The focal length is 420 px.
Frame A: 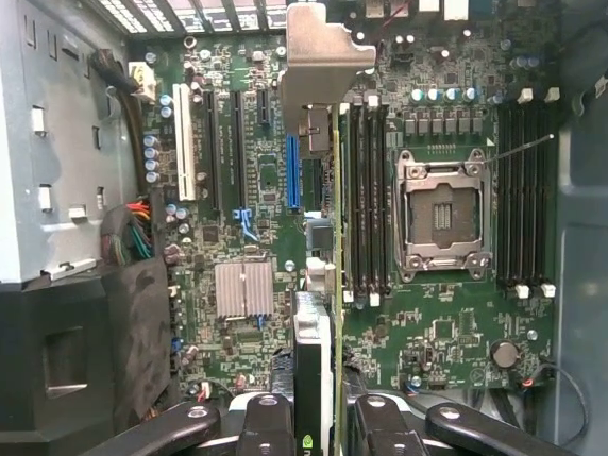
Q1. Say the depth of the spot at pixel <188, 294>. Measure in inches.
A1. 13.1

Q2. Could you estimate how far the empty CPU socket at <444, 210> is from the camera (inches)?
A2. 13.0

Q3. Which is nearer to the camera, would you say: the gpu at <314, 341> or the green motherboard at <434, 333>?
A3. gpu

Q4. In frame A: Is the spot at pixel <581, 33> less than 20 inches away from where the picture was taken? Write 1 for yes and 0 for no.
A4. 1

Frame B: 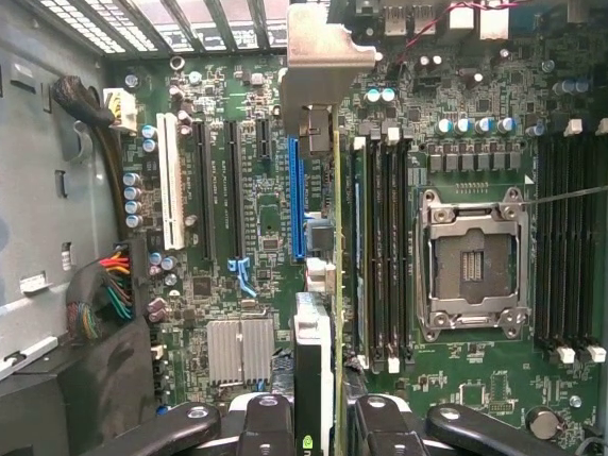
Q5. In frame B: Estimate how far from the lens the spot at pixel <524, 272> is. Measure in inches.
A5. 11.1

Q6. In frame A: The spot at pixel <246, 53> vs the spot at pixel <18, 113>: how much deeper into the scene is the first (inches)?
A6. 5.1

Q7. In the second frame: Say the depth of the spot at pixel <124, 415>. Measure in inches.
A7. 8.6

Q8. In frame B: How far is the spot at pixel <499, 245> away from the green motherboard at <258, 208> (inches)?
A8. 6.4

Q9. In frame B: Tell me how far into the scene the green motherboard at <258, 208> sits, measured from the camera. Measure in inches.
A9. 11.0

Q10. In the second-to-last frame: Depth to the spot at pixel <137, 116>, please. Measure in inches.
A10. 12.4

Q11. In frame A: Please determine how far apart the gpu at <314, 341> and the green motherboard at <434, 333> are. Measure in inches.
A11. 9.6

